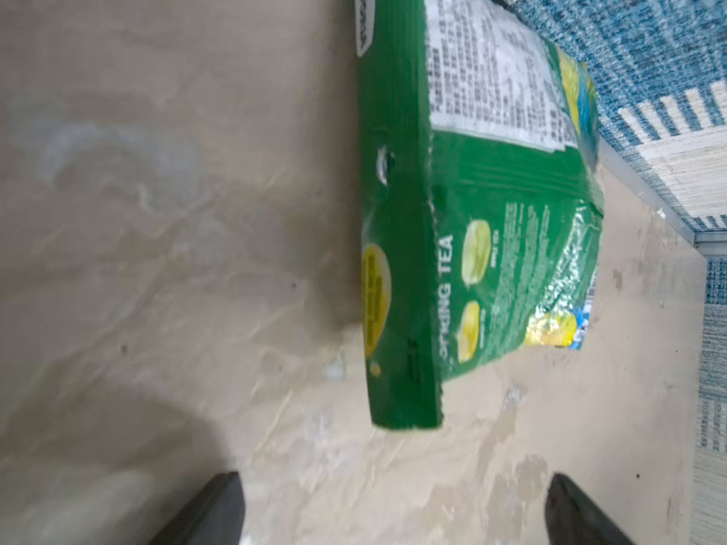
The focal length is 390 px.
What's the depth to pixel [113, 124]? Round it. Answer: 0.09 m.
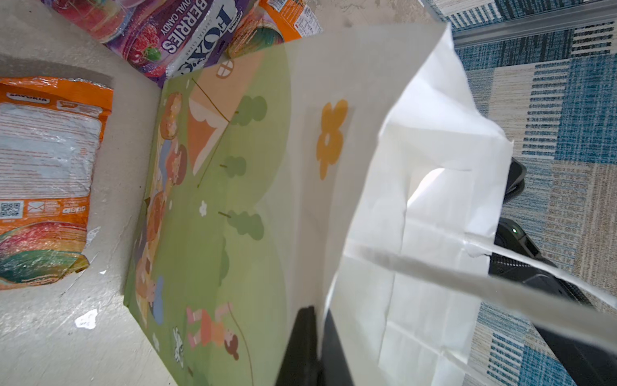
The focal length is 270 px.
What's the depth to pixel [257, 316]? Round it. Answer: 0.12 m.
